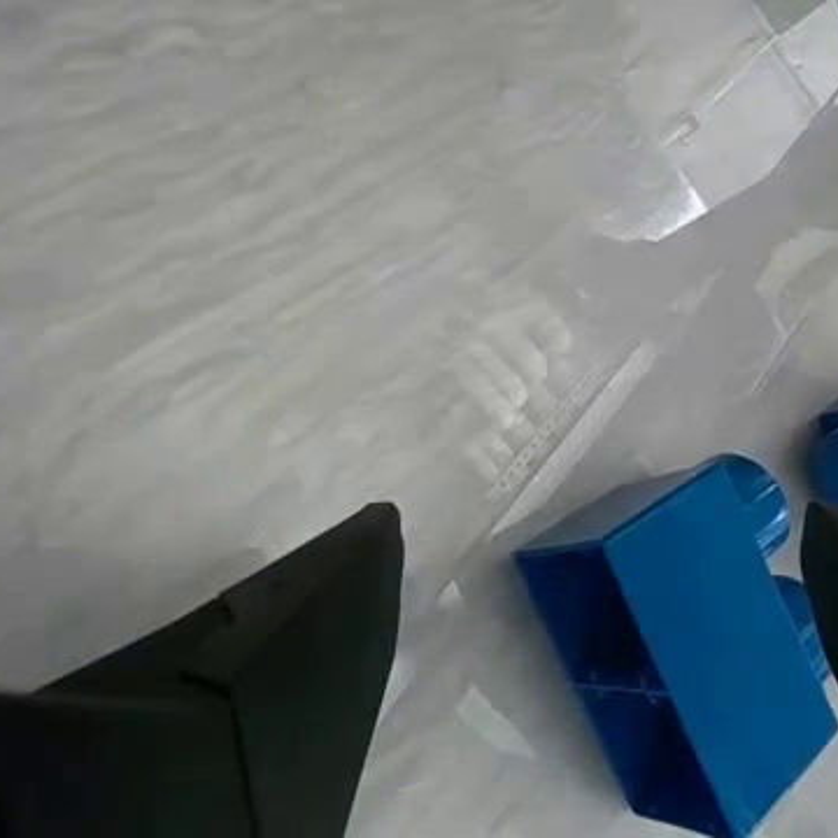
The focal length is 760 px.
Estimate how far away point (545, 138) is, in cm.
19.7
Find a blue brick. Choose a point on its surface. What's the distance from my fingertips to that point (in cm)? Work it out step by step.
Where the fingertips would meet: at (597, 547), depth ≈ 10.9 cm
Blue brick: at (699, 634), depth ≈ 14.7 cm
Ahead = object depth - fingertip depth = 14.7 - 10.9 = 3.8 cm
Right of the fingertips ≈ 2.4 cm
Down from the fingertips ≈ 2.4 cm
Distance = sqrt(ahead^2 + right^2 + down^2) = sqrt(3.8^2 + 2.4^2 + 2.4^2) = 5.1 cm
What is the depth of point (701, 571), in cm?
15.0
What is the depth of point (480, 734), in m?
0.149
